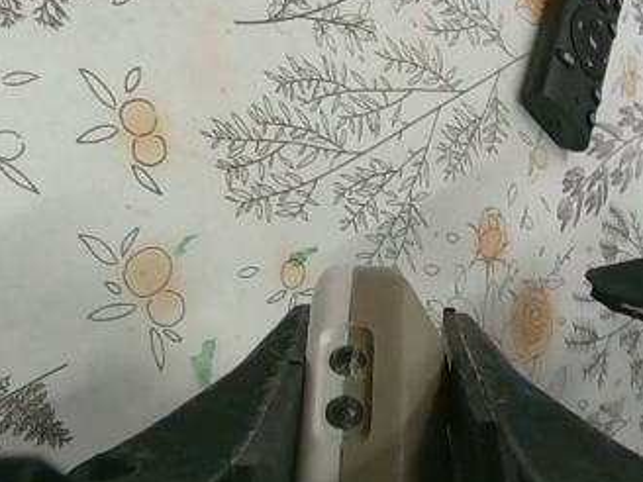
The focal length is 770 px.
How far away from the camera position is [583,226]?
12.27 inches

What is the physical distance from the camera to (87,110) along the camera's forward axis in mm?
178

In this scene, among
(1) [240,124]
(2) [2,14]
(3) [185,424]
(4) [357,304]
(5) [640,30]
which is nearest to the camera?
(3) [185,424]

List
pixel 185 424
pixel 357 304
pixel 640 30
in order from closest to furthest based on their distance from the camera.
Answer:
pixel 185 424 → pixel 357 304 → pixel 640 30

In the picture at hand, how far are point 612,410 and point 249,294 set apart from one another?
0.191 m

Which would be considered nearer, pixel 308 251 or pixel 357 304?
pixel 357 304

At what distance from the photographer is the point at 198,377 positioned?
19.1 centimetres

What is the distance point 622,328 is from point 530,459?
0.902 feet

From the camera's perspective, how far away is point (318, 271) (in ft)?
0.715

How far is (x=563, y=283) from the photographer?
0.299 metres

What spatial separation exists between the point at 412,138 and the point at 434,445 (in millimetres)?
152

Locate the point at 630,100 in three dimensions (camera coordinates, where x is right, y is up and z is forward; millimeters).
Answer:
(145, 66, 348)

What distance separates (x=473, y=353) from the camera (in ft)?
0.372

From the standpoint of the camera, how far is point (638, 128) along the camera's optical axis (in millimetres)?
350

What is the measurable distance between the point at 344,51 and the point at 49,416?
130mm

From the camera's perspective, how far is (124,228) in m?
0.182

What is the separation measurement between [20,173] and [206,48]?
0.192 feet

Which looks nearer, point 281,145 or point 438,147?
point 281,145

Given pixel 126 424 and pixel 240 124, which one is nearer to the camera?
pixel 126 424

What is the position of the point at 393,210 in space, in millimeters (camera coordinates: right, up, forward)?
(23, 10, 240)

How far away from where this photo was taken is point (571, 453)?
0.077 meters

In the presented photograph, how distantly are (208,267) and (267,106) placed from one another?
4.8 centimetres

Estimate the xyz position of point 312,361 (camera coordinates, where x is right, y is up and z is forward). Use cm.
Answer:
(-0.1, -1.7, 11.0)
